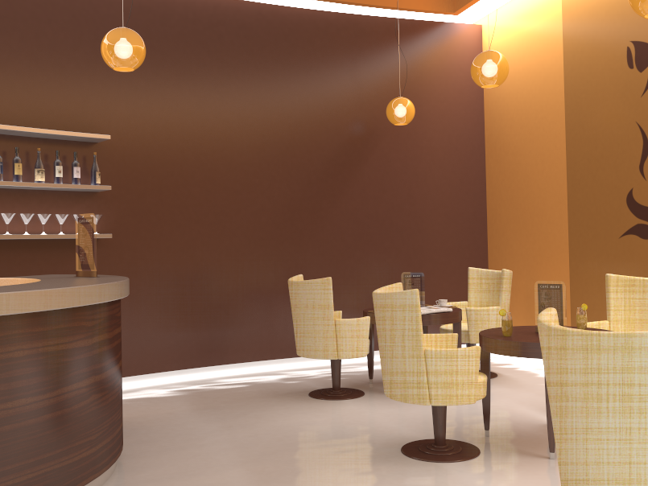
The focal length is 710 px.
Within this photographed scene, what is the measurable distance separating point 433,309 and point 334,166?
90.9 inches

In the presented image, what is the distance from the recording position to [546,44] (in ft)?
23.3

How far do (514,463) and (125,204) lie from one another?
163 inches

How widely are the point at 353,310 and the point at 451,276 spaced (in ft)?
4.11

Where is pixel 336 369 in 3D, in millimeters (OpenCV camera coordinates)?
(109, 1072, 6061)

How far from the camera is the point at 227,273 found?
715 cm

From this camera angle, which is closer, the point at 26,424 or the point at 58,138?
the point at 26,424

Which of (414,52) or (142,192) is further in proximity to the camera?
(414,52)

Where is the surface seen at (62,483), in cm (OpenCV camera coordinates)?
(-126, 116, 345)

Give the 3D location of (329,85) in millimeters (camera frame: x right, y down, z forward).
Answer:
(61, -1698, 7673)

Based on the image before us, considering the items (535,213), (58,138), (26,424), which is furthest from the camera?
(535,213)

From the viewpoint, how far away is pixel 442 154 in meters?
8.13

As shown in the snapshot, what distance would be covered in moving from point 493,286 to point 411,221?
136cm

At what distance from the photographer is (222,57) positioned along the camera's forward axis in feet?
23.4

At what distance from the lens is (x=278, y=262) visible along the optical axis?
741cm

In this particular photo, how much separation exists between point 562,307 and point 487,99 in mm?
4231

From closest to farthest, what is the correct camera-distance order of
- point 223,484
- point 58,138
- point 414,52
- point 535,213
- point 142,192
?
1. point 223,484
2. point 58,138
3. point 142,192
4. point 535,213
5. point 414,52

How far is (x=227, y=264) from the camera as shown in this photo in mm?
7147

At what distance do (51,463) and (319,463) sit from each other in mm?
1516

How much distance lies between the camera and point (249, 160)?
23.9ft

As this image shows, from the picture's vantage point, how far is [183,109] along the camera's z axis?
692 cm

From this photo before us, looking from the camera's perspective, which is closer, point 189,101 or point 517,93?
point 189,101

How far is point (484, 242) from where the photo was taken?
8.28m
